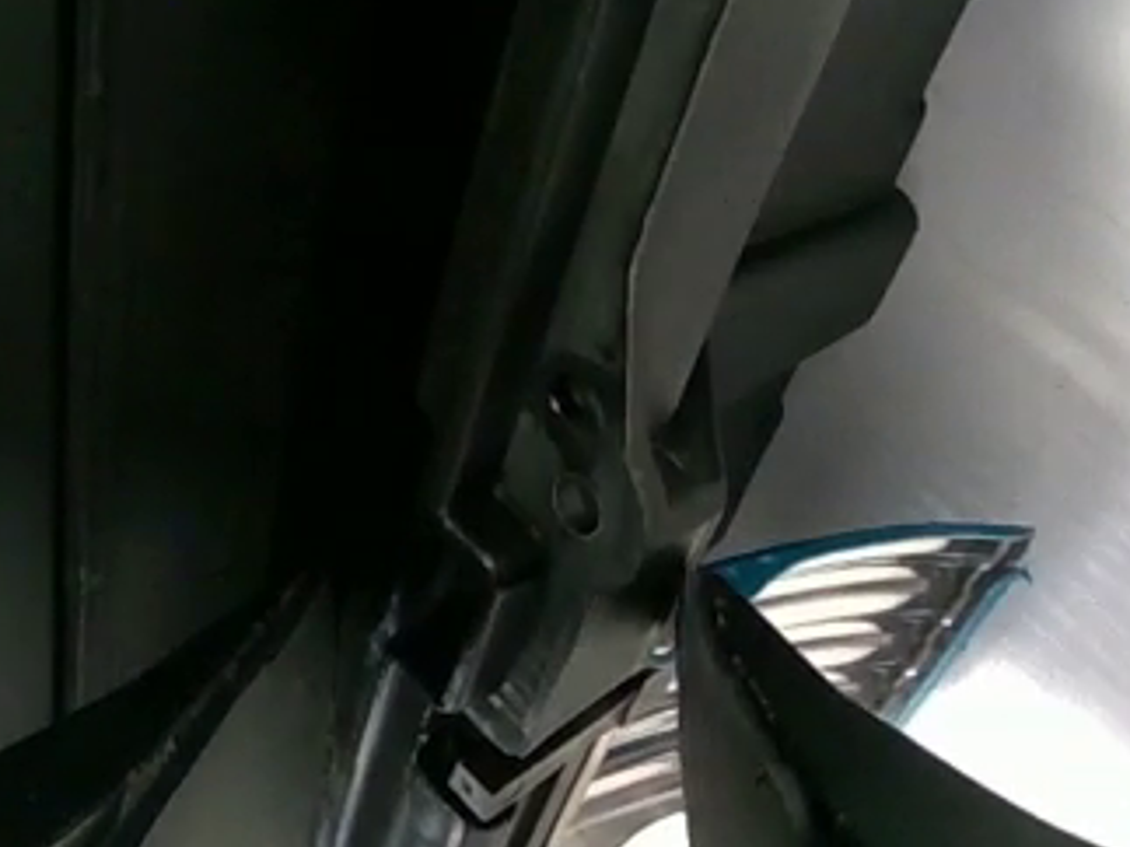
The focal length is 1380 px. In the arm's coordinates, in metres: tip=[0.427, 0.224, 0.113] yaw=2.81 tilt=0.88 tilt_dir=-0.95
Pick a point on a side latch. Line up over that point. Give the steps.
Side latch: pixel (526, 761)
Where the gripper would land: (502, 600)
Offset right in the image ≈ 0.010 m
Offset up in the image ≈ -0.013 m
Image right, in the arm's axes = (cos(yaw), sin(yaw)) = (cos(2.81), sin(2.81)) = (-0.946, 0.326)
Image up, in the arm's axes = (-sin(yaw), cos(yaw)) = (-0.326, -0.946)
Move = offset right · image right + offset up · image up = 0.010 · (-0.946, 0.326) + (-0.013) · (-0.326, -0.946) = (-0.005, 0.016) m
Goal = tip + move = (0.427, 0.224) + (-0.005, 0.016) = (0.422, 0.240) m
Length of the move = √((-0.005)² + 0.016²) = 0.017 m
Lined up already (within 0.02 m)? 0.017 < 0.02, so yes
